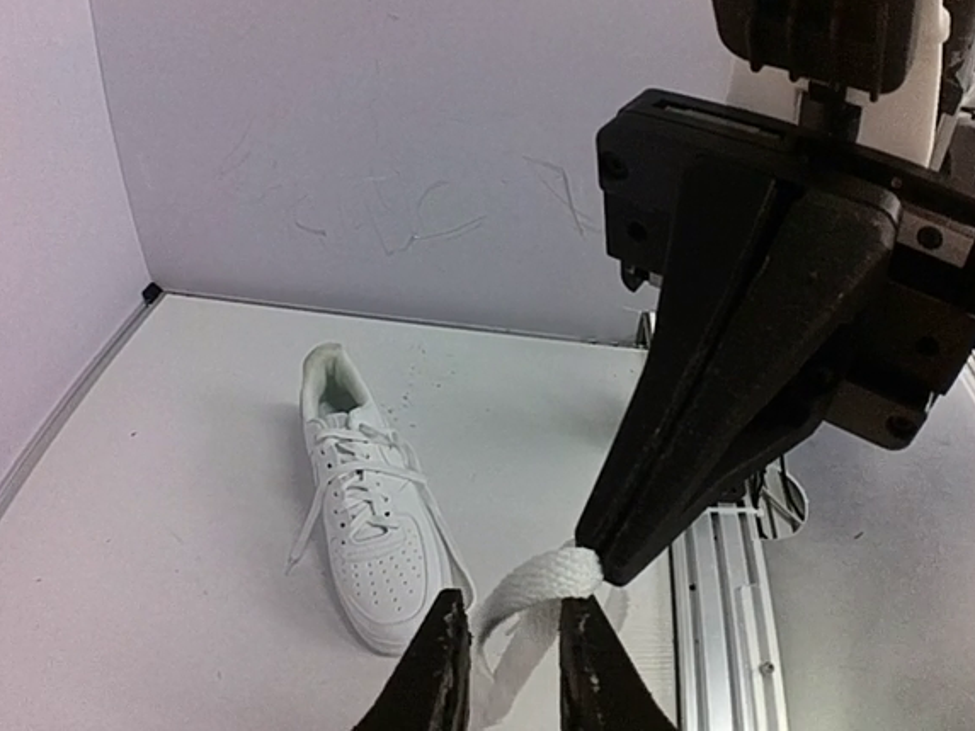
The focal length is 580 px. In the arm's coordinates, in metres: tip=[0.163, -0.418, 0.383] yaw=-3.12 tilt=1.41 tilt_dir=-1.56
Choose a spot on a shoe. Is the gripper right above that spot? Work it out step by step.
Shoe: at (393, 556)
Where the gripper would land: (523, 605)
Offset right in the picture ≈ -0.083 m
Offset up in the picture ≈ 0.191 m
Picture right, in the arm's axes = (cos(yaw), sin(yaw)) = (cos(-3.12), sin(-3.12)) = (-1.000, -0.022)
Picture up, in the arm's axes = (-sin(yaw), cos(yaw)) = (0.022, -1.000)
Move = offset right × picture right + offset up × picture up = -0.083 × (-1.000, -0.022) + 0.191 × (0.022, -1.000) = (0.087, -0.189) m
Target = tip + move = (0.163, -0.418) + (0.087, -0.189) = (0.250, -0.607) m
Distance to move = √(0.087² + (-0.189)²) = 0.208 m
Lined up (within 0.02 m)? 0.208 ≥ 0.02, so no
